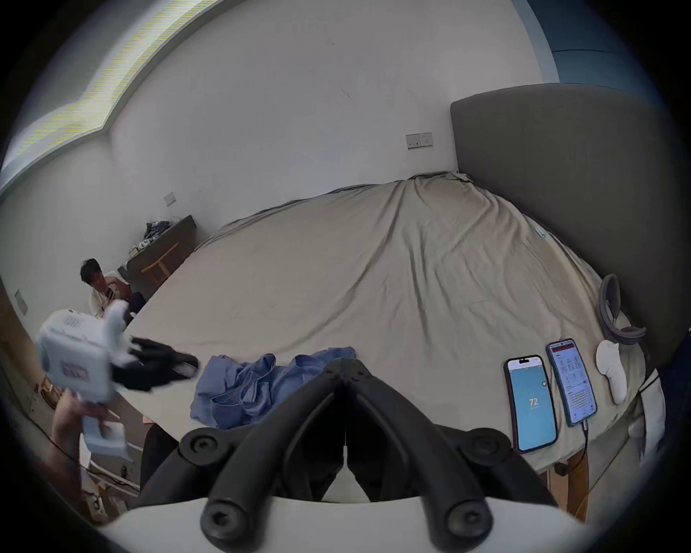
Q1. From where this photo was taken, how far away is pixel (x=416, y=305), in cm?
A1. 41.5

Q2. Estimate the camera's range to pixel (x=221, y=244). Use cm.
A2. 116.8

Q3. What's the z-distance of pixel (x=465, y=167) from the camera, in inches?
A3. 39.8

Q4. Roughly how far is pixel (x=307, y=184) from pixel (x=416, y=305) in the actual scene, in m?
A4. 1.266

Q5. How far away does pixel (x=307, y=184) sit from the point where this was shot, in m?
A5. 1.362

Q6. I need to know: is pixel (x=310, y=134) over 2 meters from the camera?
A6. no

